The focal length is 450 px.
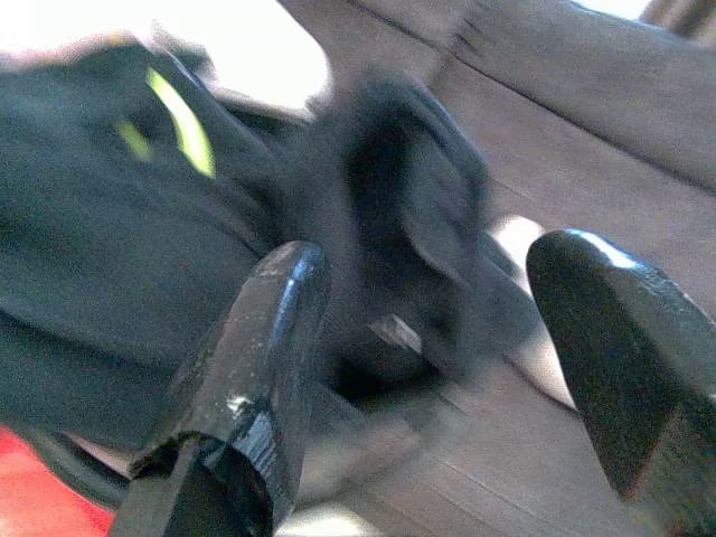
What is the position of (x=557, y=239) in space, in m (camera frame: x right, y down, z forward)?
(0.041, -0.005, 0.092)

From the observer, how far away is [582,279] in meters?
0.08

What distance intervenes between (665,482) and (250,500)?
2.24 inches

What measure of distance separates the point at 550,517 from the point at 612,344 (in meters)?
0.62

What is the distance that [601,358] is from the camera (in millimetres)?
74

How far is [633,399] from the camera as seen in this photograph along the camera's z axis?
2.60 inches

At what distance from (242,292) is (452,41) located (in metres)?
0.97

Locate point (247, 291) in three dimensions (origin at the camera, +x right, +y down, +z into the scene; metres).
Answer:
(-0.018, 0.005, 0.074)

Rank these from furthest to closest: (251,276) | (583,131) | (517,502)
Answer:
(583,131) > (517,502) > (251,276)

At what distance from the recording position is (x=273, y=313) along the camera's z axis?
0.228 feet

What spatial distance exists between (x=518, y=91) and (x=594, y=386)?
0.93 metres

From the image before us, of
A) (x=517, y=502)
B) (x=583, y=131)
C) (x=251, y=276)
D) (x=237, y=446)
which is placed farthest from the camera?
(x=583, y=131)

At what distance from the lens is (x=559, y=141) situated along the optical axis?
887mm

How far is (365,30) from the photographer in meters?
0.91

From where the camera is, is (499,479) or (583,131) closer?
(499,479)

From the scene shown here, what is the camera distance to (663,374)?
0.202 ft

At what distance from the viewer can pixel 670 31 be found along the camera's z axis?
856 mm

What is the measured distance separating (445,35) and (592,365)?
0.96 meters

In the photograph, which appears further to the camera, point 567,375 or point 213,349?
point 567,375

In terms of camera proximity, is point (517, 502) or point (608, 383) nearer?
point (608, 383)

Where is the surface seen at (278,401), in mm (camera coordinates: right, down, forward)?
(-11, 19, 62)

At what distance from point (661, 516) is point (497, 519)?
61.2cm

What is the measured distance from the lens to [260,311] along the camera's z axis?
2.73 inches
